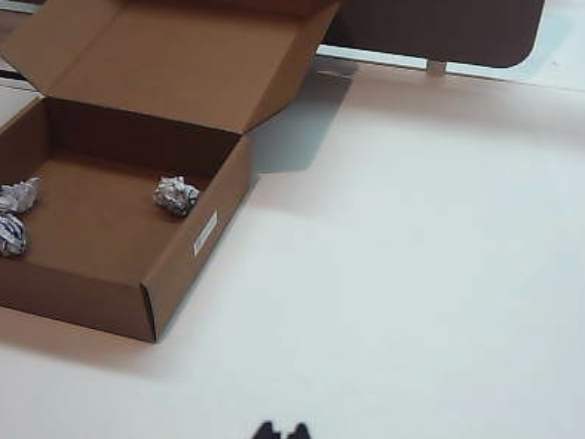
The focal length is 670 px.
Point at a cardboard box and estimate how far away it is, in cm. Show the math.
Position in the image: (168, 48)
Edges: (4, 54), (242, 195)
Apparent size = √((242 − 4)² + (195 − 54)²) = 277 px
Real size ≈ 25.4 cm
Distance from the camera = focal length × real size / apparent size = 670 × 25.4 / 277 = 61.4 cm
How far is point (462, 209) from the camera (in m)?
0.615
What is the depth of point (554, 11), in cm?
92.3
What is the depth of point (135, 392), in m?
0.464
